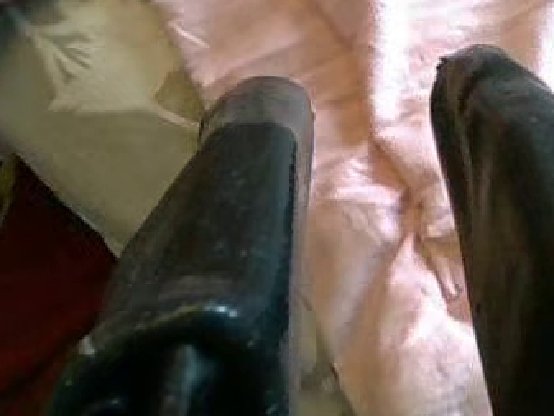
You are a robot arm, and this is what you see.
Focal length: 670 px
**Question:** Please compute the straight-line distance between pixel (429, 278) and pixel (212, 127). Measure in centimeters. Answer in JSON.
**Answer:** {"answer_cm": 12.0}

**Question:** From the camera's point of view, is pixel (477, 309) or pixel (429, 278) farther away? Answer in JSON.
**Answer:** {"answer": "pixel (429, 278)"}

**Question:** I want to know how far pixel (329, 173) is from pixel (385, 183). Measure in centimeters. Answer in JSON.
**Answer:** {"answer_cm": 1.9}

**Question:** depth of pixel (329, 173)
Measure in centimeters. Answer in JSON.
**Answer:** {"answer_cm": 21.4}

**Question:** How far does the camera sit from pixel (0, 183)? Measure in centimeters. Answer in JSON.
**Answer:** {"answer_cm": 38.2}

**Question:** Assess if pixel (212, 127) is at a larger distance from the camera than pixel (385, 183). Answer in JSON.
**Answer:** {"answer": false}

